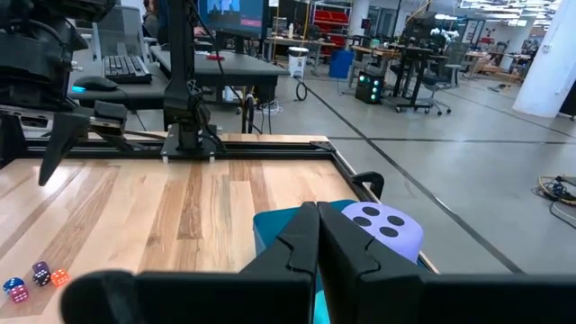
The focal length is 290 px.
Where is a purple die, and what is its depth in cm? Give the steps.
Position in the image: (382, 220)
Edge pixels: (356, 203), (420, 246)
Size in the image = sqrt((420 - 356)**2 + (246 - 203)**2) = 77 px
True size ~ 7.6 cm
Distance from the camera = focal length * true size / size in the image = 290 * 7.6 / 77 = 28.6 cm
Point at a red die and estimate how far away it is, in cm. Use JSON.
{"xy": [19, 292], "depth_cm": 34.2}
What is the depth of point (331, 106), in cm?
454.5
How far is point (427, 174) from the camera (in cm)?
274.6
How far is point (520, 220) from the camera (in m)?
2.198
